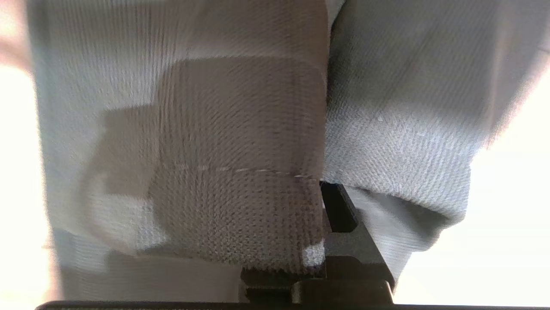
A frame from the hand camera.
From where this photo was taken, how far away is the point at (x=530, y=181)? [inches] 7 inches.
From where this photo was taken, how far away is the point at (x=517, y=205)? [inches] 8 inches.
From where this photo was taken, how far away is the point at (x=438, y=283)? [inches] 8 inches.
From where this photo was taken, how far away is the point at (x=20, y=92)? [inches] 7 inches.
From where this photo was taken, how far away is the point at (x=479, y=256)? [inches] 8 inches.
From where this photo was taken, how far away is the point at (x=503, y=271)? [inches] 8 inches.
